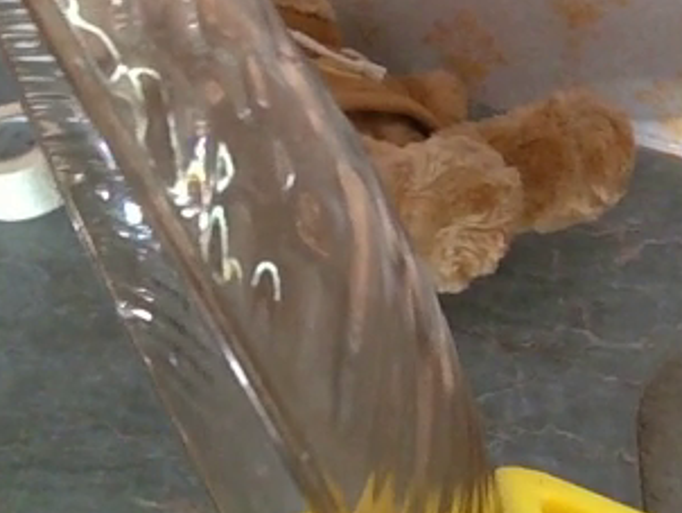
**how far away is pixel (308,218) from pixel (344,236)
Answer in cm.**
Straight line: 0.3 cm.

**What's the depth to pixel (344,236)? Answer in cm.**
About 6.4 cm.

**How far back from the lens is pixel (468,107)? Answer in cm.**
56.7 cm, roughly.

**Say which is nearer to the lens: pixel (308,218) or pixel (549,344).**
Pixel (308,218) is closer.

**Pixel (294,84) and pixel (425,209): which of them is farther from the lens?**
Farther: pixel (425,209)

